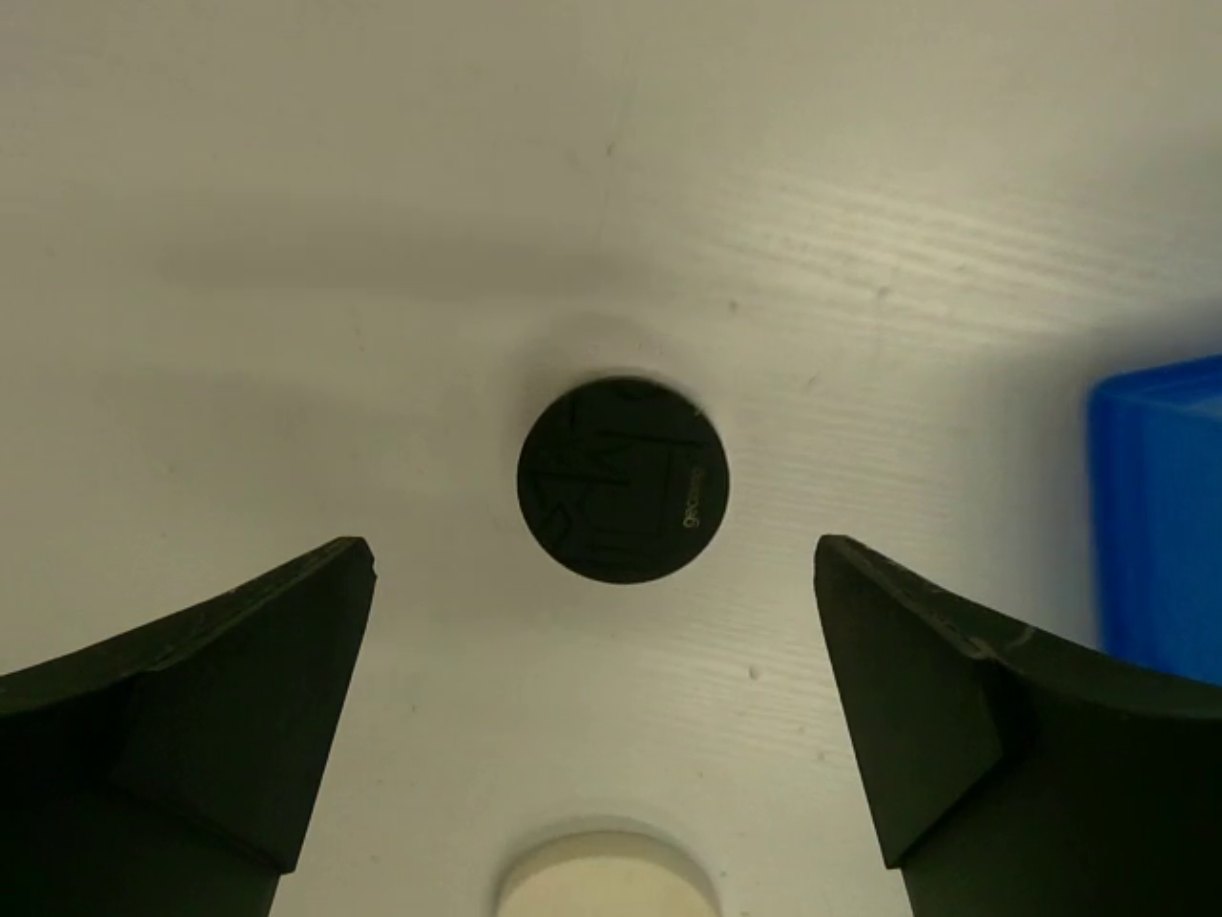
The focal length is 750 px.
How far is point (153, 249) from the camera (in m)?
0.240
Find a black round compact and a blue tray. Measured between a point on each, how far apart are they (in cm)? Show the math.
Black round compact: pixel (621, 467), depth: about 22.3 cm
Blue tray: pixel (1152, 419), depth: about 22.9 cm
Difference across the image: about 16.5 cm
Depth difference = 22.9 - 22.3 = 0.6 cm
Straight-line distance = sqrt(difference across the image^2 + depth difference^2) = sqrt(16.5^2 + 0.6^2) = 16.5 cm
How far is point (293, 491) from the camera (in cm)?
25.6
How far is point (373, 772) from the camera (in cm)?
28.1
